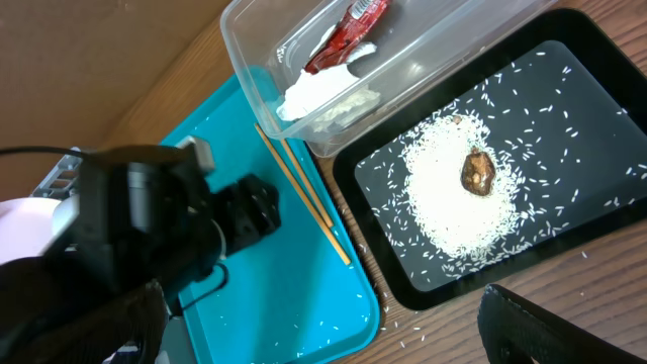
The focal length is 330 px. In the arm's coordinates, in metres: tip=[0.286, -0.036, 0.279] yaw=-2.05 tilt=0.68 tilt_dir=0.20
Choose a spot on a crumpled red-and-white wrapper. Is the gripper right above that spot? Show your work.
Crumpled red-and-white wrapper: pixel (348, 29)
Going straight down, the gripper lands at: (443, 236)
Error right in the picture ≈ -0.093 m
Error up in the picture ≈ 0.233 m
Picture right, in the arm's axes = (cos(yaw), sin(yaw)) = (cos(-2.05), sin(-2.05)) = (-0.461, -0.887)
Picture up, in the arm's axes = (-sin(yaw), cos(yaw)) = (0.887, -0.461)
Move = error right · picture right + error up · picture up = -0.093 · (-0.461, -0.887) + 0.233 · (0.887, -0.461) = (0.250, -0.025) m
New position = tip + move = (0.286, -0.036) + (0.250, -0.025) = (0.536, -0.061) m
Length of the move = √(0.250² + (-0.025)²) = 0.251 m
Lined up (within 0.02 m)? 0.251 ≥ 0.02, so no
